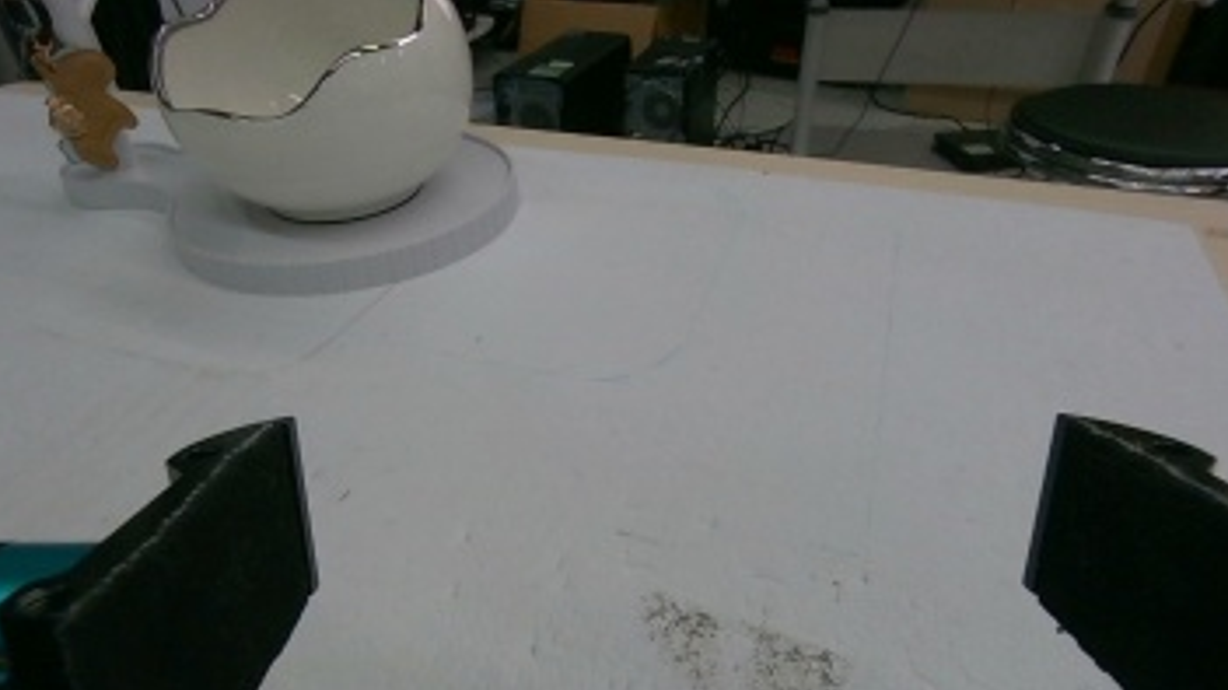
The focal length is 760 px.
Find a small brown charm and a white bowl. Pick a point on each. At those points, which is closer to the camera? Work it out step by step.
Small brown charm: pixel (89, 113), depth ≈ 37.9 cm
White bowl: pixel (292, 141), depth ≈ 29.5 cm
Compare the depths: 29.5 < 37.9
Answer: white bowl
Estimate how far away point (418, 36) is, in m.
0.299
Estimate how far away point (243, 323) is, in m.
0.307
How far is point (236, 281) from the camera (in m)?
0.325
